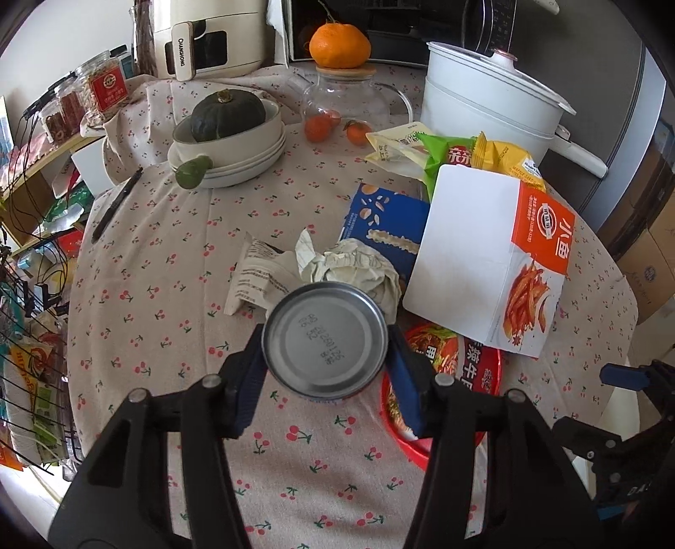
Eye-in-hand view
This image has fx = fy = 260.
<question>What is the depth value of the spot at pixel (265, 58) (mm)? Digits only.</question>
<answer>404</answer>
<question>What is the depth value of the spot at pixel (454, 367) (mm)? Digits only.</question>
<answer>147</answer>
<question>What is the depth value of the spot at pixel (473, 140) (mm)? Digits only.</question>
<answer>183</answer>
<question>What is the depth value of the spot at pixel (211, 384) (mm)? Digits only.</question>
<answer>72</answer>
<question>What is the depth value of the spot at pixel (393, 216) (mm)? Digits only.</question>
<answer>204</answer>
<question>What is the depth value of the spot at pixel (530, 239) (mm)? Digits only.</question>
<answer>141</answer>
